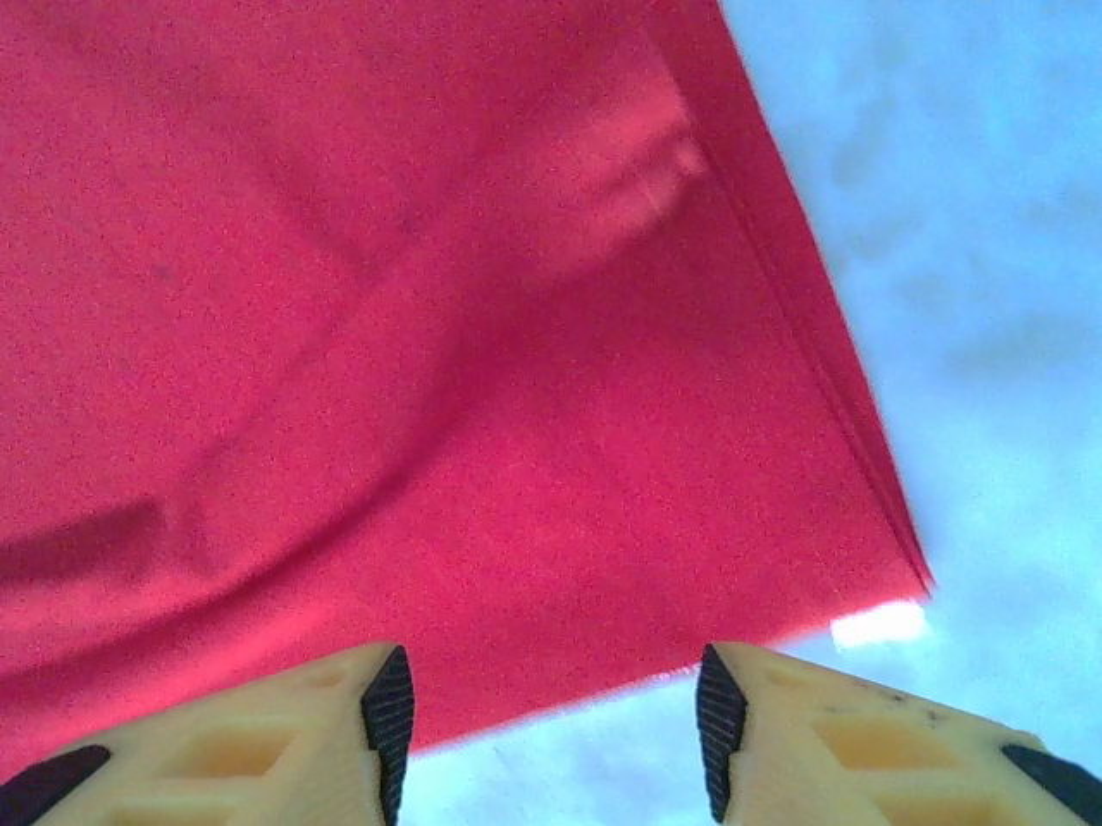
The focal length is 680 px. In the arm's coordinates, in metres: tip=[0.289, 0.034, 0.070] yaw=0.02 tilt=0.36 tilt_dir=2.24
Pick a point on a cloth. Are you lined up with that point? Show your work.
Cloth: at (426, 331)
Going straight down, the gripper lands at: (614, 533)
Error right in the picture ≈ -0.042 m
Error up in the picture ≈ 0.046 m
Picture right, in the arm's axes = (cos(yaw), sin(yaw)) = (cos(0.02), sin(0.02)) = (1.000, 0.020)
Picture up, in the arm's axes = (-sin(yaw), cos(yaw)) = (-0.020, 1.000)
Move = error right × picture right + error up × picture up = -0.042 × (1.000, 0.020) + 0.046 × (-0.020, 1.000) = (-0.043, 0.045) m
Goal = tip + move = (0.289, 0.034) + (-0.043, 0.045) = (0.246, 0.079) m
Length of the move = √((-0.043)² + 0.045²) = 0.062 m
Lined up (within 0.02 m)? 0.062 ≥ 0.02, so no
